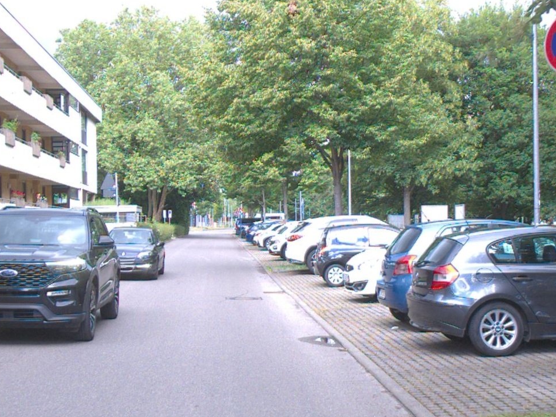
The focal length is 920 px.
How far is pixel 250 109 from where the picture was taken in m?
31.3

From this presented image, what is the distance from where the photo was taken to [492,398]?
26.6ft

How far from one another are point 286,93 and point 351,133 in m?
2.91

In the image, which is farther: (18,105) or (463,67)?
(463,67)

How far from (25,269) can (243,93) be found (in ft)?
60.7

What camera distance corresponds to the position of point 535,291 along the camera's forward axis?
1057cm

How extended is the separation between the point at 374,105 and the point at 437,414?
22.4 metres

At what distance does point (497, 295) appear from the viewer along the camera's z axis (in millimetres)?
10525

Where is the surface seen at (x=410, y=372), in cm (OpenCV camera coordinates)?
(139, 163, 962)

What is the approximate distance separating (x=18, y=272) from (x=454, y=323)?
552 centimetres

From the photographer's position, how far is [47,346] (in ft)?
38.9

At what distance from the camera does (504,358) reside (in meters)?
10.4

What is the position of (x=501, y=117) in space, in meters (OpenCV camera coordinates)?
(14.40, -5.63, 59.97)

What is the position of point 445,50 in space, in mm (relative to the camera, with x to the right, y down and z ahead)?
(10521, -9428, 58257)

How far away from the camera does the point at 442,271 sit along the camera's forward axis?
35.4ft

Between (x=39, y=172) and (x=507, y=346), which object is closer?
(x=507, y=346)

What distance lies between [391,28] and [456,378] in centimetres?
2358

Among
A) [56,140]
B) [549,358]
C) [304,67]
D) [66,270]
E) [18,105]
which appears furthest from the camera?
[56,140]

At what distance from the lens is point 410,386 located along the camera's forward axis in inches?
347

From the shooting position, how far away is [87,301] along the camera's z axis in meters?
12.1

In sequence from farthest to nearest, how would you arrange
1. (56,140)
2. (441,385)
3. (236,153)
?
(56,140) > (236,153) > (441,385)

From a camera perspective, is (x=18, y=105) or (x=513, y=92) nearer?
(x=18, y=105)

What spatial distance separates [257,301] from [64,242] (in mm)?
6758
